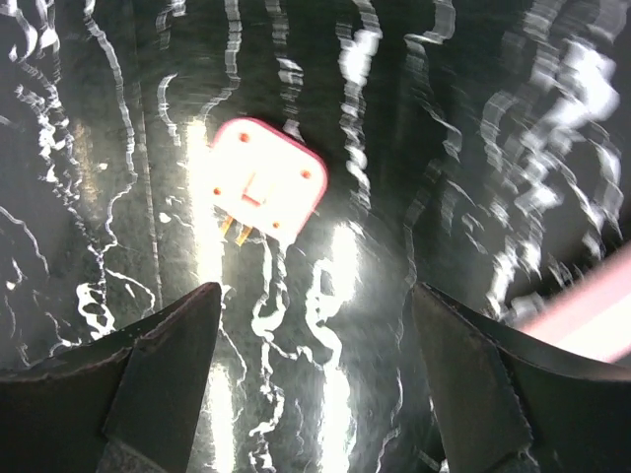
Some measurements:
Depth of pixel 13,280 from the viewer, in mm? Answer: approx. 278 millimeters
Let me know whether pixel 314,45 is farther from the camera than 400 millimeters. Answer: no
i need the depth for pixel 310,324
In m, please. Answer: approx. 0.275 meters
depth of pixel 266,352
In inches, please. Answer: approx. 11.3 inches
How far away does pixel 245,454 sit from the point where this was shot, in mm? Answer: approx. 330 millimeters
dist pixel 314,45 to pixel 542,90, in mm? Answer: approx. 127 millimeters
